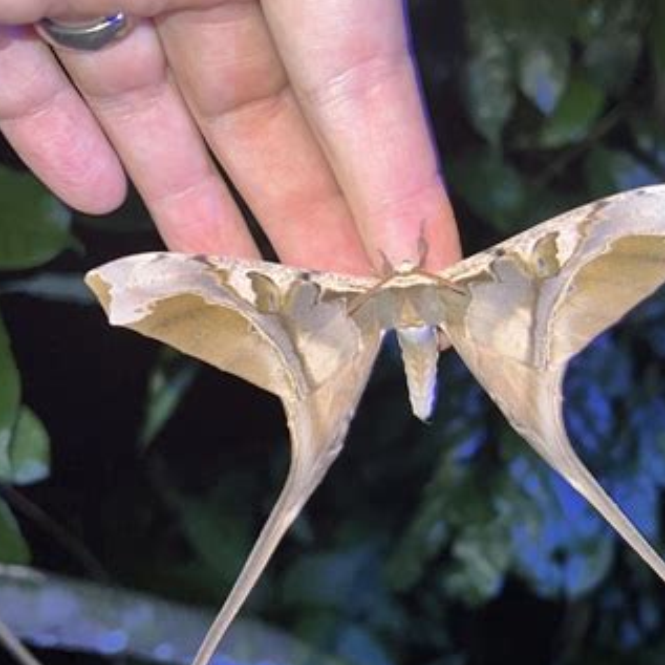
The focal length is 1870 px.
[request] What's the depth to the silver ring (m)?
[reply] About 0.42 m
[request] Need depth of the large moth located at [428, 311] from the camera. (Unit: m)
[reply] About 0.37 m
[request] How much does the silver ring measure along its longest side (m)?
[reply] About 0.02 m
